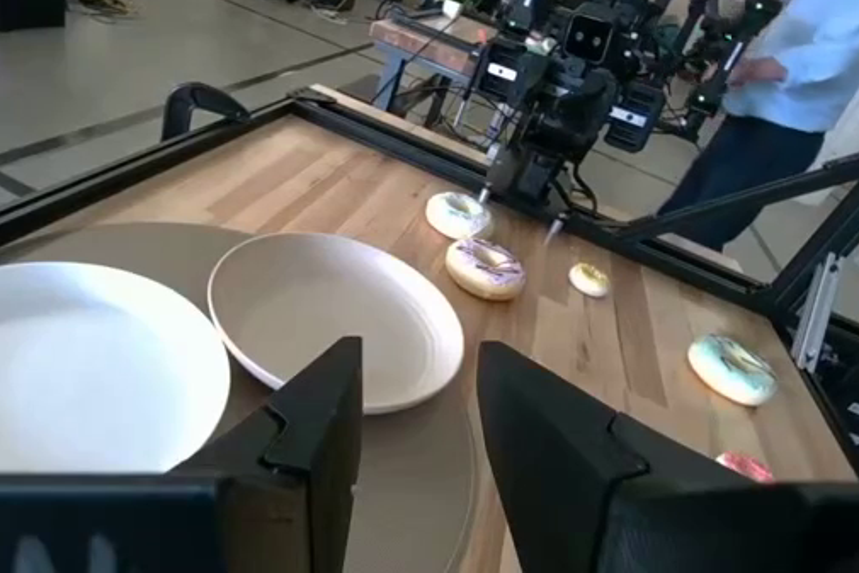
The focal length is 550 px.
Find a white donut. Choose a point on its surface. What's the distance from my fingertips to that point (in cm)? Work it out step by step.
Where the fingertips would meet: pixel (433, 370), depth ≈ 11.0 cm
White donut: pixel (458, 216), depth ≈ 67.0 cm
Ahead = object depth − fingertip depth = 67.0 − 11.0 = 56.0 cm
Right of the fingertips ≈ 8.3 cm
Down from the fingertips ≈ -8.8 cm
Straight-line distance = √(ahead² + right² + down²) = √(56.0² + 8.3² + (-8.8)²) = 57.3 cm
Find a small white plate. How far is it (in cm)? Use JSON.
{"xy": [307, 289], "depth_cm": 47.6}
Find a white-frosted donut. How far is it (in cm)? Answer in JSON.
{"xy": [735, 371], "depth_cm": 56.3}
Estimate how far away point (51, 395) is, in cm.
32.3
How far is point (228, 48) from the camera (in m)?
4.285
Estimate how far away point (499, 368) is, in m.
0.092
